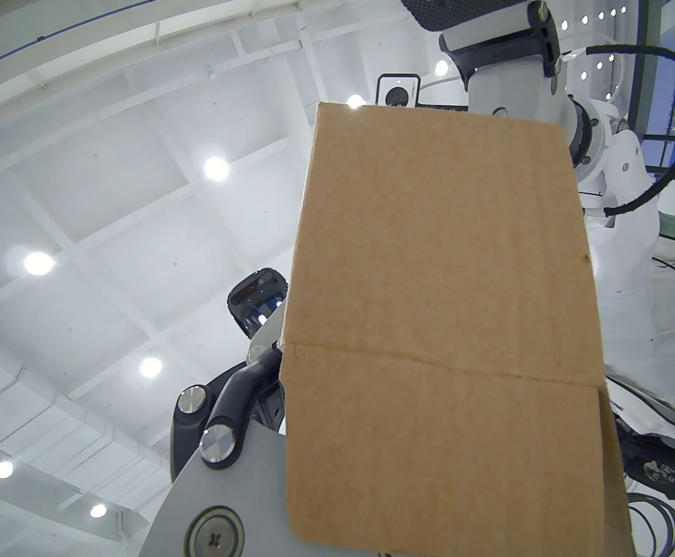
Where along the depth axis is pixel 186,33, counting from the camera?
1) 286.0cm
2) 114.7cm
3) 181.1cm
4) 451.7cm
1
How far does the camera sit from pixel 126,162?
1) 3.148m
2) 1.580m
1
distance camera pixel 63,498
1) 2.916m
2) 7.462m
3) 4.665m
3
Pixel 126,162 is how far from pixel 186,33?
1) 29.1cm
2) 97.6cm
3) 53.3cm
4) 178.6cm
4
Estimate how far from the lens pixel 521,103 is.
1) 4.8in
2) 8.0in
1
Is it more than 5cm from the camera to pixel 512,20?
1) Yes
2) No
1
